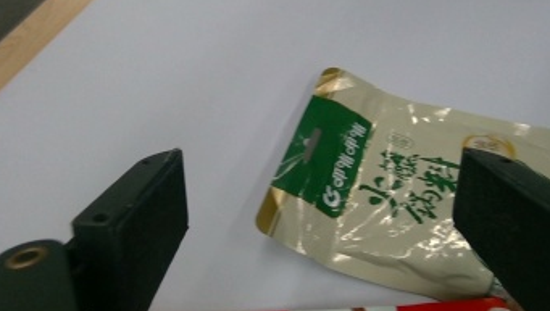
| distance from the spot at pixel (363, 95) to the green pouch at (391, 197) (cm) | 7.4 |
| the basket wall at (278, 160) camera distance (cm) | Basket wall not found |
